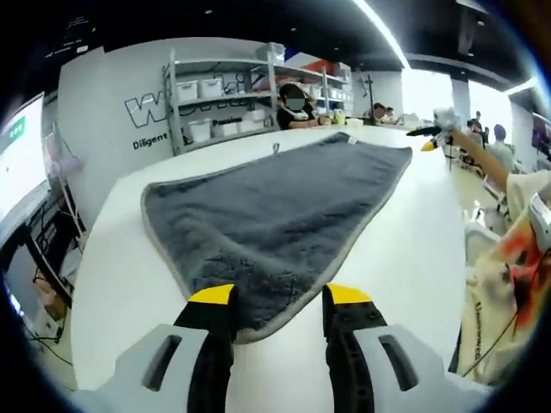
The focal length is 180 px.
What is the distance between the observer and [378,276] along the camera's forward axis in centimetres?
12.9

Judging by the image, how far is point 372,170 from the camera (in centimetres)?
34.5

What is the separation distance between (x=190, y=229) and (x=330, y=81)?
4.728 meters

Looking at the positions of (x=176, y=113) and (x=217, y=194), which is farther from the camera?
(x=176, y=113)

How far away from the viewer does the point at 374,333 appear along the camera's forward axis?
6.3 cm

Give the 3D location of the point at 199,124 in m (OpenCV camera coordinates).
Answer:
(-1.008, -1.043, 2.014)

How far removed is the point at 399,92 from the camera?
155.03 inches

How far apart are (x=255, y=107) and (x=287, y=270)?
3.430 metres

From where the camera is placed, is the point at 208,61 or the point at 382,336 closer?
the point at 382,336

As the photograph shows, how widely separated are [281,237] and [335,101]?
5.077 meters

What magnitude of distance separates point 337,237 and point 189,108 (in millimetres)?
2874

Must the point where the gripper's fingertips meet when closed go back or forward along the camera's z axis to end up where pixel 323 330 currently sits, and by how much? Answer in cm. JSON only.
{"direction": "back", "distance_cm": 2.7}

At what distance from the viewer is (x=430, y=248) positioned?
0.141 m

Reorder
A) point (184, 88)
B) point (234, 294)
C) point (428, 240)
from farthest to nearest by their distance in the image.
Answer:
point (184, 88), point (428, 240), point (234, 294)

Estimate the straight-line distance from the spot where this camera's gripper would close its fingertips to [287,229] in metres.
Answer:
0.069

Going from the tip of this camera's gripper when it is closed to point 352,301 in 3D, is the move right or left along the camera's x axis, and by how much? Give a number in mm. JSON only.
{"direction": "right", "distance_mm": 44}

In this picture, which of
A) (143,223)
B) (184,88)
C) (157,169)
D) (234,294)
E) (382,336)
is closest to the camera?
(382,336)

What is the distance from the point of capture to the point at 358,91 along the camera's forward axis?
431.6 cm

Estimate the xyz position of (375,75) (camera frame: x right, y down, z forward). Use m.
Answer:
(3.174, -4.260, 4.173)

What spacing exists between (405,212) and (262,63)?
291.8 cm

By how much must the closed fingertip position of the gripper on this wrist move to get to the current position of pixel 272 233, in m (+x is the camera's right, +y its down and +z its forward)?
(-0.003, -0.023, 0.057)

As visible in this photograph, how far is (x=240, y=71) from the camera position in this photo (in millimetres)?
2535

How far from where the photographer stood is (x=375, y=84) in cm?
434.7

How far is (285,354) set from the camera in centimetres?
8.5

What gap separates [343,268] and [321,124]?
1.560 metres

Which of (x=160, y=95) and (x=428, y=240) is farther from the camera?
(x=160, y=95)

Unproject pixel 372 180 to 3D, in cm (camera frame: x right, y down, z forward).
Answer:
(17.1, -4.7, 30.0)
